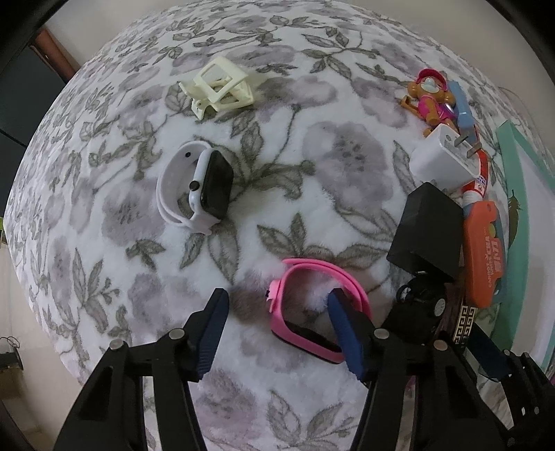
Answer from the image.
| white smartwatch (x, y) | [198, 187] |
